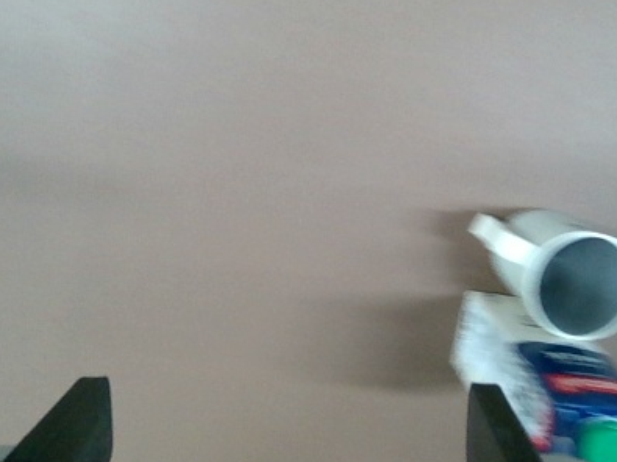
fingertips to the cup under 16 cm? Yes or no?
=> No.
